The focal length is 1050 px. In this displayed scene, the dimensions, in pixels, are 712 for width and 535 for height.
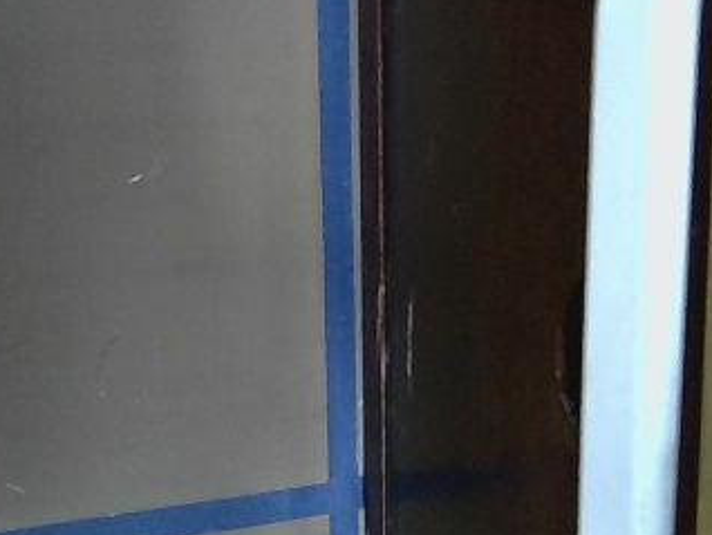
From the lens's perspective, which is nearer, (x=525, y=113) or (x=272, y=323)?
(x=525, y=113)

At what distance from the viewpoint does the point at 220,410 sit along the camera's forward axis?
0.301 meters

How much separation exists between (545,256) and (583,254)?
0.54 inches

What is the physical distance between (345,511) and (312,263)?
0.077 meters

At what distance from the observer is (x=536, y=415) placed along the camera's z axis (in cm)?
23.4

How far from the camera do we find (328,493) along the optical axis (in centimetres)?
31.6

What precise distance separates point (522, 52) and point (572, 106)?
2.1 centimetres

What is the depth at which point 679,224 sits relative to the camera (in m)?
0.150

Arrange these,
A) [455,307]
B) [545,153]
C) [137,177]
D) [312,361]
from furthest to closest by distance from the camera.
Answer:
[312,361] > [137,177] > [455,307] > [545,153]

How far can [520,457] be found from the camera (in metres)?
0.240

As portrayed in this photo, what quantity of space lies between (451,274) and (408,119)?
45 millimetres

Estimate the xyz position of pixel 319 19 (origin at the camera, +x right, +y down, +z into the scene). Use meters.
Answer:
(-0.011, -0.070, 0.300)

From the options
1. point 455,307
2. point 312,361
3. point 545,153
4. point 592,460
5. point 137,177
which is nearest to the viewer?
point 592,460

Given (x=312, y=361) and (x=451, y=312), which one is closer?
(x=451, y=312)

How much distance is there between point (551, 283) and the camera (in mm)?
226

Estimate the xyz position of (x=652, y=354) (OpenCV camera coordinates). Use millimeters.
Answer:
(42, 12, 150)

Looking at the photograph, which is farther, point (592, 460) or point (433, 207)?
point (433, 207)

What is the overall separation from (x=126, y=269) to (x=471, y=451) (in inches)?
4.16

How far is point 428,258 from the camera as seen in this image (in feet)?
0.903

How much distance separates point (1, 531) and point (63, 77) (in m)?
0.124

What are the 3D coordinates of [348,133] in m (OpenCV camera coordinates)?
(-0.002, -0.039, 0.306)

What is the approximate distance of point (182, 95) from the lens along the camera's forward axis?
0.288 metres

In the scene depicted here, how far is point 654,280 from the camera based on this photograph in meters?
0.149
